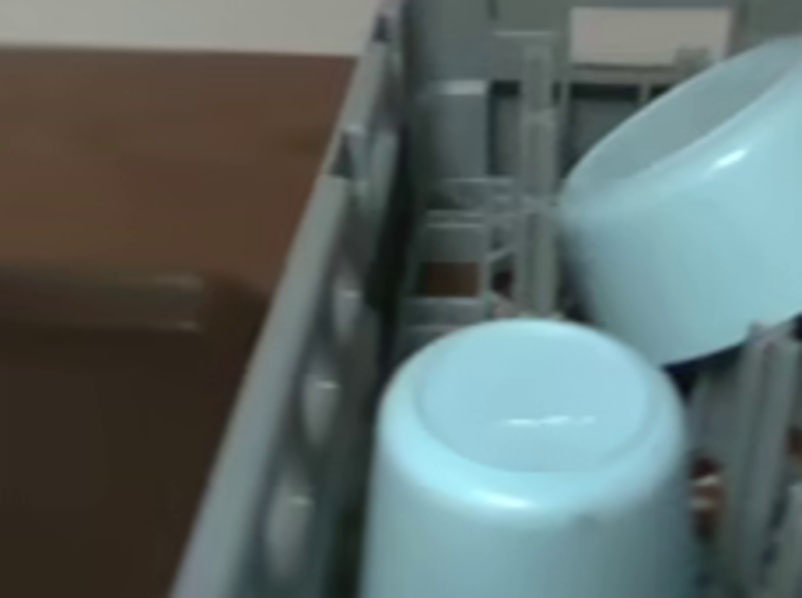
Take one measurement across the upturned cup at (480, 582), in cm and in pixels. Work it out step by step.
Physical span ≈ 6.4 cm
Edges: (362, 582), (698, 582)
Span in the image = 698 − 362 = 336 px
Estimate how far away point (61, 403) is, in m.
0.374
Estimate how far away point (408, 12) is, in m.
0.425
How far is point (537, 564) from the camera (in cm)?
19.5
